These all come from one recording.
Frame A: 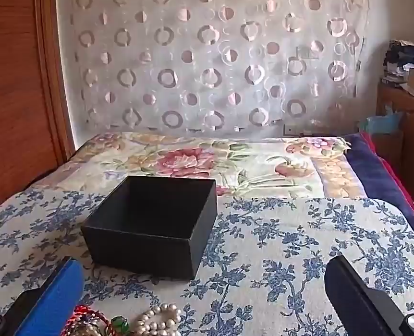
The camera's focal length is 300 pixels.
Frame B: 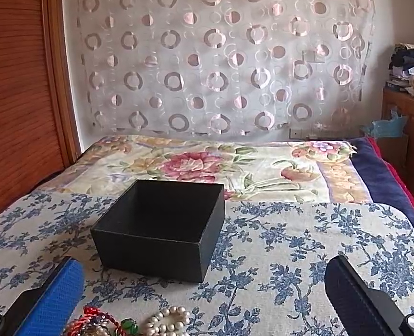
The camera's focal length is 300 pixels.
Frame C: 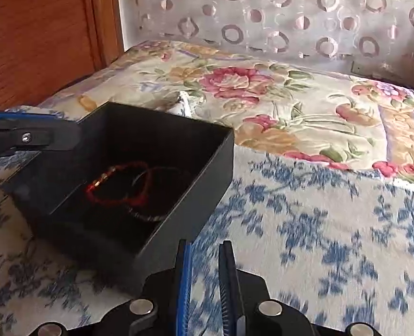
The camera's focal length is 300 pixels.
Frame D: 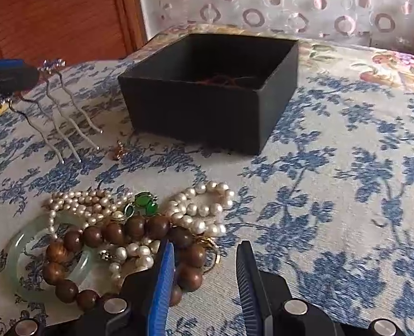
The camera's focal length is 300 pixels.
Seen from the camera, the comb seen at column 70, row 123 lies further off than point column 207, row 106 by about 4 inches.
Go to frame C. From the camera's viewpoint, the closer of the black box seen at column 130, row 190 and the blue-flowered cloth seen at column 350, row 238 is the blue-flowered cloth.
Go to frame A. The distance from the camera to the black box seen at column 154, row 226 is 15 inches.
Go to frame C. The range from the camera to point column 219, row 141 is 9 inches.
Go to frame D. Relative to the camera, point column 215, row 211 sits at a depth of 7 inches.
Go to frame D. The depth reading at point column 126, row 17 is 51 inches.
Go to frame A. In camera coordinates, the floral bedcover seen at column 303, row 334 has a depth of 9 inches.
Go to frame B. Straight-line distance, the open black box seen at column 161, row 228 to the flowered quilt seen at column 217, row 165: 36 inches.
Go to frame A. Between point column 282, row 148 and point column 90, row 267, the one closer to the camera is point column 90, row 267.
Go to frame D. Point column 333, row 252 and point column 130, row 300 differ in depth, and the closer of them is point column 130, row 300.
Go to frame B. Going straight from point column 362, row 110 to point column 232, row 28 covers 45 inches.
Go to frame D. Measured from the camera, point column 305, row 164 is 8 inches away.
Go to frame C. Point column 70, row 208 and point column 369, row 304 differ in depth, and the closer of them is point column 369, row 304.
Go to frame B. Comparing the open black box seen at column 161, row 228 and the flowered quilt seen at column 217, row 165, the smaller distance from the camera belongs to the open black box.
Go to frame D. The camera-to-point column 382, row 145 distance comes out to 9 inches.
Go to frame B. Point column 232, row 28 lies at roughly 76 inches from the camera.
